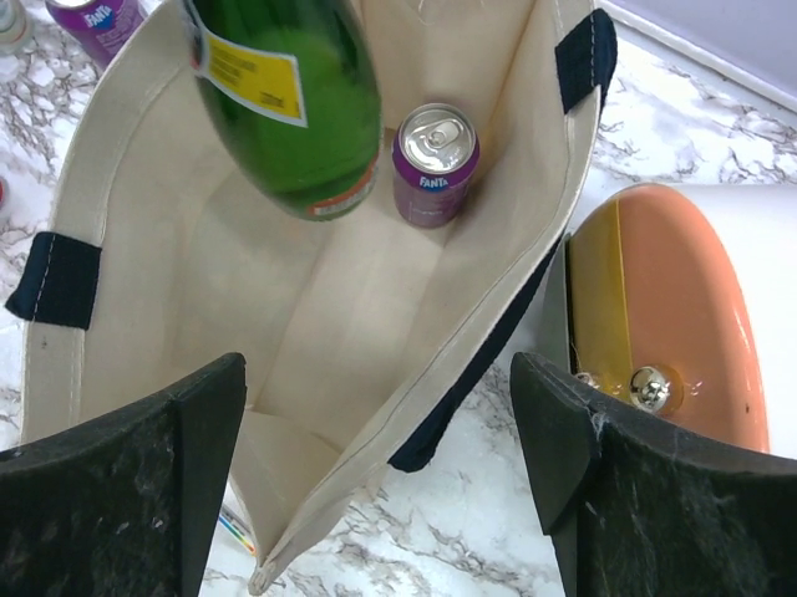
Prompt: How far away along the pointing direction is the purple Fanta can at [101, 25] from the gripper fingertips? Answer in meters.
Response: The fingertips would draw even with the purple Fanta can at [101, 25] after a forward move of 0.343 m.

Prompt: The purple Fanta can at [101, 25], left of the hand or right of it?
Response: The purple Fanta can at [101, 25] lies to the gripper's left.

